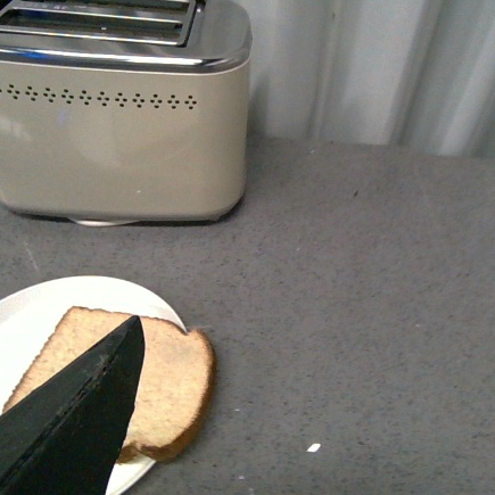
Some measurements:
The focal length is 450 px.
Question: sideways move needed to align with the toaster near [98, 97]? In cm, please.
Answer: 15.4 to the left

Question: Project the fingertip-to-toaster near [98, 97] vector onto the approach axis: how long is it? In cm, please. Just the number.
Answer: 27.7

